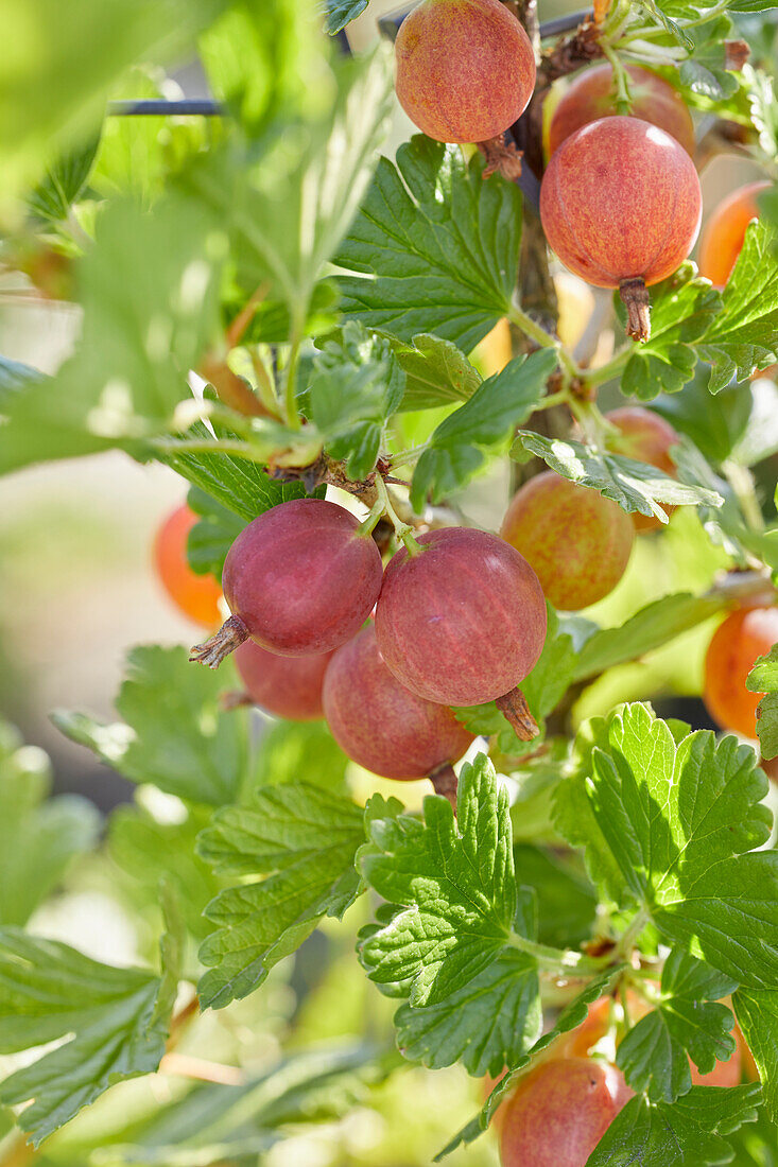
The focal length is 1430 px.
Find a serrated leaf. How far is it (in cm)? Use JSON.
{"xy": [444, 889], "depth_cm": 17.3}
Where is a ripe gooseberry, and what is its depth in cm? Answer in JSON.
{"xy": [622, 209], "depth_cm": 17.0}
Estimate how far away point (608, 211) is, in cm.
17.0
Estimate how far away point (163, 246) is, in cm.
12.3
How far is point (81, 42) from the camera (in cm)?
12.0
